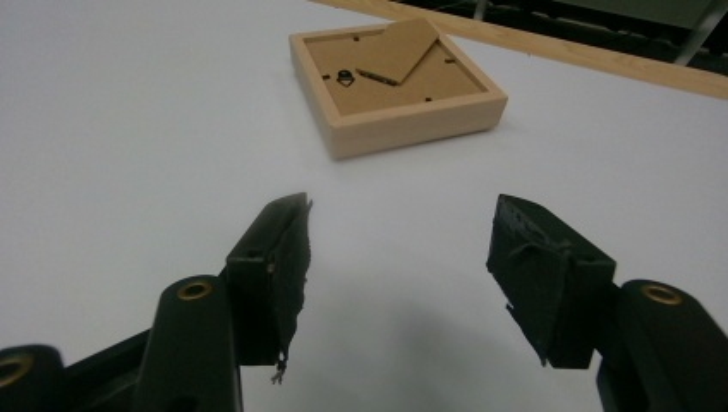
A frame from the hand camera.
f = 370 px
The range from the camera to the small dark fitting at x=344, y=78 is 256 mm.
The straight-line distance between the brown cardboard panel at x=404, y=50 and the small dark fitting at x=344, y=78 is 54 mm.
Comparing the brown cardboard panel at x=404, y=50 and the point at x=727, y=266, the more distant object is the brown cardboard panel at x=404, y=50.
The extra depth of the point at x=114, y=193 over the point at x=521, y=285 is 130 mm.
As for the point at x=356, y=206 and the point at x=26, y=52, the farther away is the point at x=26, y=52.
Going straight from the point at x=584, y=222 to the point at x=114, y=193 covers 274 mm.
